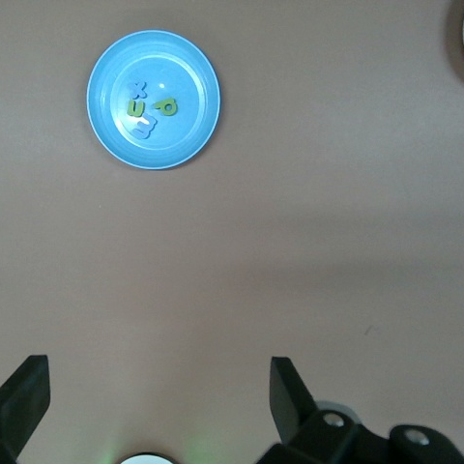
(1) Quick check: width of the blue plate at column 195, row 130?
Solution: 20 cm.
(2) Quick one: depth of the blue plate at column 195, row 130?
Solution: 58 cm.
